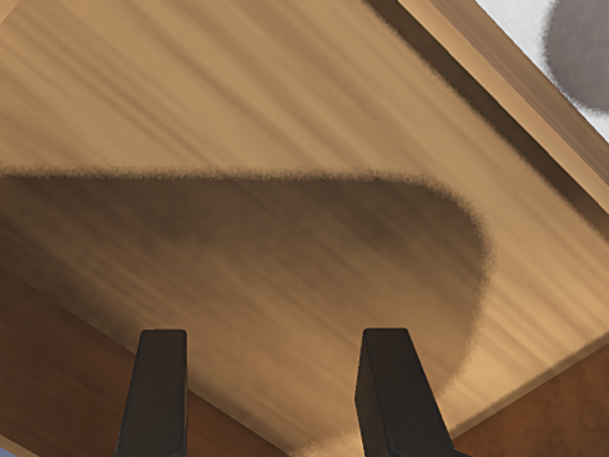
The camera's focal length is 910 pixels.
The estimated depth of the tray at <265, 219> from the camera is 15.2 centimetres.
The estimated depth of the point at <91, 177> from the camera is 14.5 centimetres.
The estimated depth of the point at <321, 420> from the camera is 18.2 centimetres.
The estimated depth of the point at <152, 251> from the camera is 15.5 centimetres.
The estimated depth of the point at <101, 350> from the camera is 16.2 centimetres.
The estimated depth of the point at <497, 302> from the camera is 16.7 centimetres.
